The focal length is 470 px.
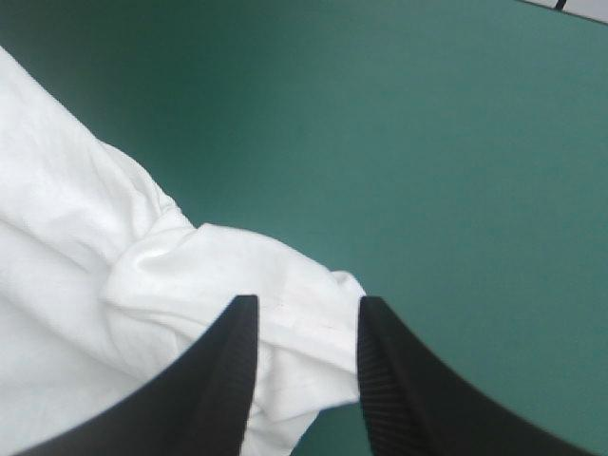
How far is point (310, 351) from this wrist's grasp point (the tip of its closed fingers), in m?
0.106

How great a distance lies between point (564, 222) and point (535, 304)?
52 mm

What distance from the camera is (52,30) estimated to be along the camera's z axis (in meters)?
0.302

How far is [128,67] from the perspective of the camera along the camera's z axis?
0.964ft

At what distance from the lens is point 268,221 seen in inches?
10.39

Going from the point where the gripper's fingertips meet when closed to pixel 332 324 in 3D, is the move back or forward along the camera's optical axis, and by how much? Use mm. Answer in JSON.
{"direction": "forward", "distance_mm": 110}

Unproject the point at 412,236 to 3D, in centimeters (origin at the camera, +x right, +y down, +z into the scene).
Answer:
(6.2, 1.7, 26.4)

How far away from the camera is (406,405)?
0.074 metres

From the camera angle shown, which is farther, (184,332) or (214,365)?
(184,332)

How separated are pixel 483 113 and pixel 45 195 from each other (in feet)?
0.844

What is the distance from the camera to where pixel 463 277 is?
0.257 meters

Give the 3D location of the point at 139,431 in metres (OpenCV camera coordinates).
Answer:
(-0.022, 0.030, 0.064)

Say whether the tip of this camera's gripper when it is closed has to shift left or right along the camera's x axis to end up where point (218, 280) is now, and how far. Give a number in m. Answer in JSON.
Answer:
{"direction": "left", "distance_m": 0.043}

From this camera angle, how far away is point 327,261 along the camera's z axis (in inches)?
10.14

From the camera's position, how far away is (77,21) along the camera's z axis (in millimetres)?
305

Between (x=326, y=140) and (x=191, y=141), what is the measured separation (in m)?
0.080

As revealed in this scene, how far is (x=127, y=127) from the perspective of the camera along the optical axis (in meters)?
0.280

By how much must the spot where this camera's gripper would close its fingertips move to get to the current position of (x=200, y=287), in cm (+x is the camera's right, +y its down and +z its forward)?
(-5.0, 0.7, 10.4)

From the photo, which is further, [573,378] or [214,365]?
[573,378]

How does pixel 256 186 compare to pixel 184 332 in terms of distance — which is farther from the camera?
pixel 256 186

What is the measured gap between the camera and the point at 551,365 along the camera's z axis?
24.4cm

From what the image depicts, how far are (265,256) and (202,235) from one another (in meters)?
0.034

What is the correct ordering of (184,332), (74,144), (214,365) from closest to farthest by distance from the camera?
(214,365), (184,332), (74,144)

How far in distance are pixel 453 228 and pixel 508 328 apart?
0.059 m

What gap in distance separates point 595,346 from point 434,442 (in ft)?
0.763

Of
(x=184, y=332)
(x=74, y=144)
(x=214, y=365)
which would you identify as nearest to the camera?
(x=214, y=365)

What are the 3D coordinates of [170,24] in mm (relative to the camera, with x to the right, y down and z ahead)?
(-85, -118, 306)
